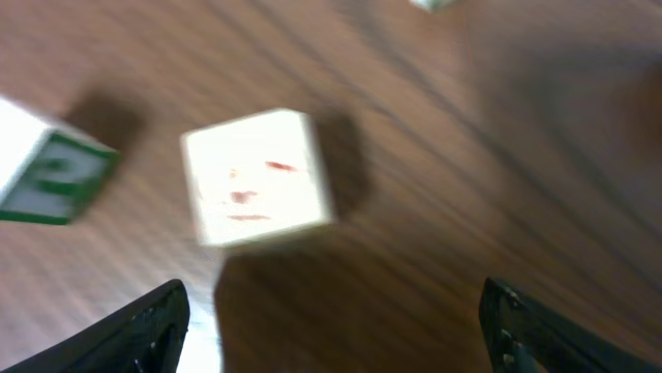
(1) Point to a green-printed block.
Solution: [47, 170]
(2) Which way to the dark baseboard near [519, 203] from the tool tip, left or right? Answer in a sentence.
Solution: I can't answer that: there isn't a dark baseboard in the photo.
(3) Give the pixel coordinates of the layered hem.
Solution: This photo doesn't show any layered hem.
